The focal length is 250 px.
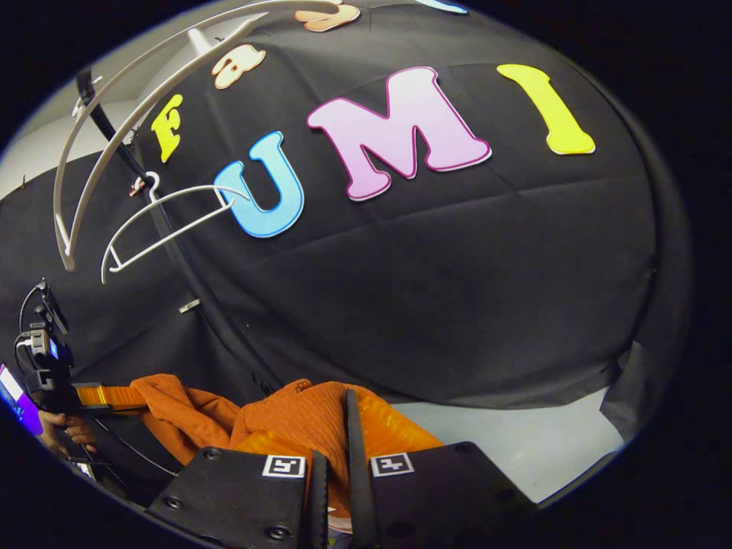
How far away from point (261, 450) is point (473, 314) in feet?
1.864

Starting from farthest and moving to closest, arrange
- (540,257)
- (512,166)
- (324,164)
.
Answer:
(324,164)
(540,257)
(512,166)

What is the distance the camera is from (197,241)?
0.765 meters

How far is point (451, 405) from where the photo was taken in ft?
2.437

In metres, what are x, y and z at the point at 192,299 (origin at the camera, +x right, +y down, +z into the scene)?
(-0.760, 0.122, 0.871)

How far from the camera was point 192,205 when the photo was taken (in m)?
0.690

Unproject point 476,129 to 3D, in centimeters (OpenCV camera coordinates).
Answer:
(23.3, -32.3, 36.2)

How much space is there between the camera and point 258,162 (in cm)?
54.9

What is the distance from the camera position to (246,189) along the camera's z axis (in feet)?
1.971

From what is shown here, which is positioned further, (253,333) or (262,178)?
(253,333)

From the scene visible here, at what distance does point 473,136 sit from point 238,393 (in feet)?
4.652

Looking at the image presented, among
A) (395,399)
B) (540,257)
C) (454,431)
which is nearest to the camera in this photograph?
(540,257)

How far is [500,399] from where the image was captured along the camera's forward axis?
64.0cm

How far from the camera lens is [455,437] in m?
0.632

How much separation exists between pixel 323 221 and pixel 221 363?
91.7cm

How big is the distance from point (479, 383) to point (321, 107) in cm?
96.2

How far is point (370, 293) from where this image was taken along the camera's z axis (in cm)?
61.7

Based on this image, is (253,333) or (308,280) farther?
(253,333)

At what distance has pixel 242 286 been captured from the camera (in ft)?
2.546

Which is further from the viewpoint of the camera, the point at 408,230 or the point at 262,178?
the point at 262,178

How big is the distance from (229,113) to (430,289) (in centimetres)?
80.4

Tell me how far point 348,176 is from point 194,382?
43.60 inches

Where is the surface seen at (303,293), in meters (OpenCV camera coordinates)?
(-0.180, 0.062, 0.690)
